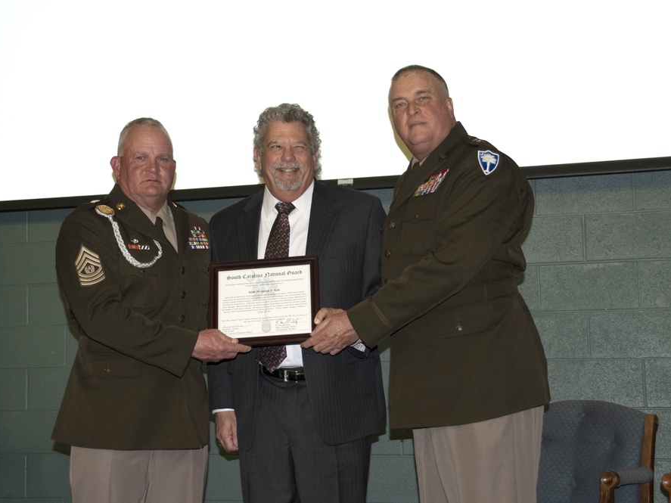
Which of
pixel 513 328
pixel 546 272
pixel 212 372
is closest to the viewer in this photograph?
pixel 513 328

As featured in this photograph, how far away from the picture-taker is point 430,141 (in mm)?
2797

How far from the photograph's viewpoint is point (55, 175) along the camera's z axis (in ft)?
12.9

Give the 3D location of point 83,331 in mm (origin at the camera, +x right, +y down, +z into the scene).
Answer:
(-935, 298, 2773)

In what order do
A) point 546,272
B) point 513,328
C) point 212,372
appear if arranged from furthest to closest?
point 546,272 > point 212,372 > point 513,328

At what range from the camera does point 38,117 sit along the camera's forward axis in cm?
396

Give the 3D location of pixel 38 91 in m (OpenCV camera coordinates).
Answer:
(-1.58, -0.85, 3.97)

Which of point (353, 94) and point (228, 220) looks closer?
point (228, 220)

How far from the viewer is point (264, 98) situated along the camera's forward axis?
146 inches

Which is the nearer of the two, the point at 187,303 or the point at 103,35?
the point at 187,303

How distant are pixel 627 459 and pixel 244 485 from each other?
1439mm

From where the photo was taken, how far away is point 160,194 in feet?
9.68

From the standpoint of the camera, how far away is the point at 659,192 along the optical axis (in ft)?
11.0

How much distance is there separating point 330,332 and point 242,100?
1609mm

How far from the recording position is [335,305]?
2756mm

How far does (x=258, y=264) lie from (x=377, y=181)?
3.48 ft

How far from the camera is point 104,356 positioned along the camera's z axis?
2.76 metres

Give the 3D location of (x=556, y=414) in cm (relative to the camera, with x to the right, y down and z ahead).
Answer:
(90, 66, 308)

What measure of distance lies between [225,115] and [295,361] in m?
1.54

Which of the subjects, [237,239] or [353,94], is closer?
[237,239]

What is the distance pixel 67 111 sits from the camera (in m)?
3.92

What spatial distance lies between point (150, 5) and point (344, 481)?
261cm

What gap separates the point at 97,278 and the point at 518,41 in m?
2.10
